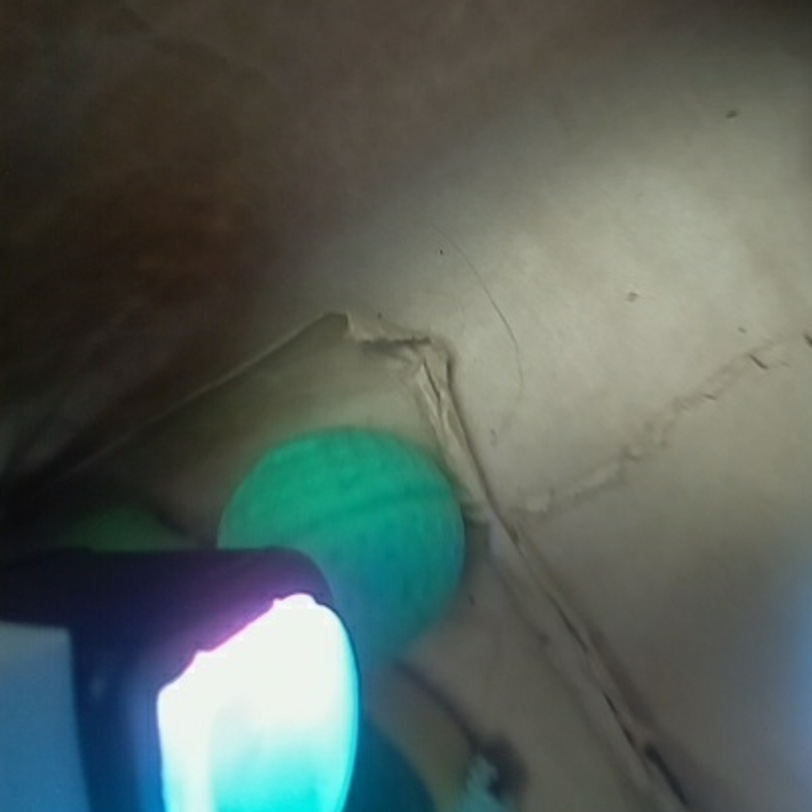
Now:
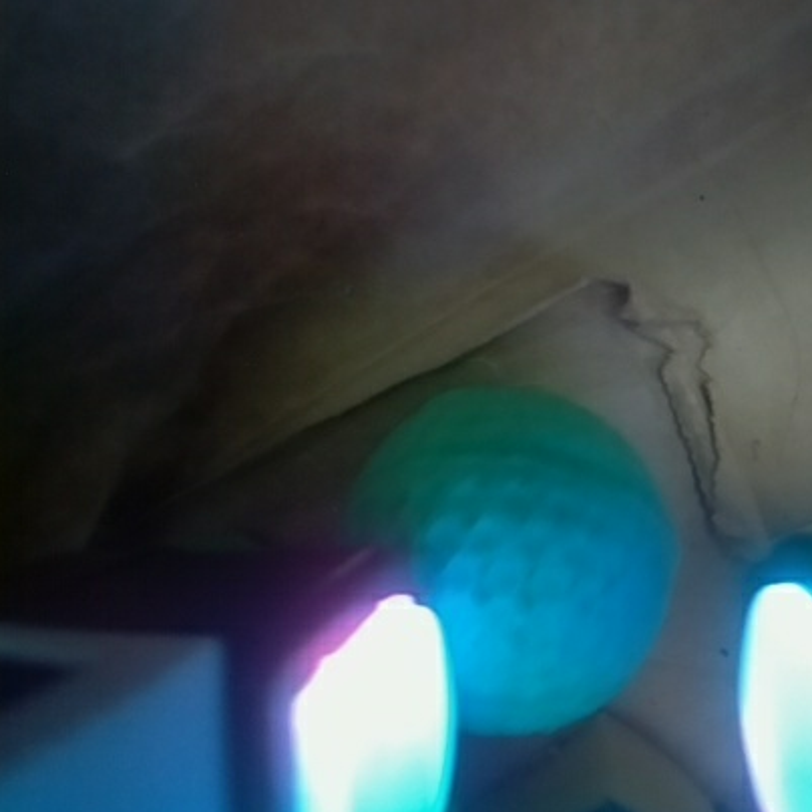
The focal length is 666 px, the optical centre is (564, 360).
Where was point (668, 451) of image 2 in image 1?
[418, 445]
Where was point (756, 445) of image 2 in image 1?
[490, 437]
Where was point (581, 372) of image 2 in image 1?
[348, 384]
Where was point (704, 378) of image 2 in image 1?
[447, 385]
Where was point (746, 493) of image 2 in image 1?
[483, 477]
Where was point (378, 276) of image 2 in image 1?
[186, 311]
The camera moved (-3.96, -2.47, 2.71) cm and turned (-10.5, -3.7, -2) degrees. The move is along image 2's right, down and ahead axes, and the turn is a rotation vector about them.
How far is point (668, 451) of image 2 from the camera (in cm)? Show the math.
In image 1: (418, 445)
Lens distortion: small
Corrected for the turn = (418, 445) rotated by (10.5, 3.7, 2) degrees = (463, 318)
Disparity in x = 463 − 668 = -205 px
Pixels from centre = 463 − 564 = -101 px
Depth = (focal length × move right − pixels from centre × move ahead) ÷ disparity = (666 × (-3.96) − (-101) × 2.71) ÷ (-205) = (-2637.36 − (-273.71)) ÷ (-205) = -2363.65 ÷ (-205) = 11.5 cm
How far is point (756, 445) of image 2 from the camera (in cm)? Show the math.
In image 1: (490, 437)
Lens distortion: small
Corrected for the turn = (490, 437) rotated by (10.5, 3.7, 2) degrees = (533, 313)
Disparity in x = 533 − 756 = -223 px
Pixels from centre = 533 − 564 = -31 px
Depth = (focal length × move right − pixels from centre × move ahead) ÷ disparity = (666 × (-3.96) − (-31) × 2.71) ÷ (-223) = (-2637.36 − (-84.01)) ÷ (-223) = -2553.35 ÷ (-223) = 11.4 cm
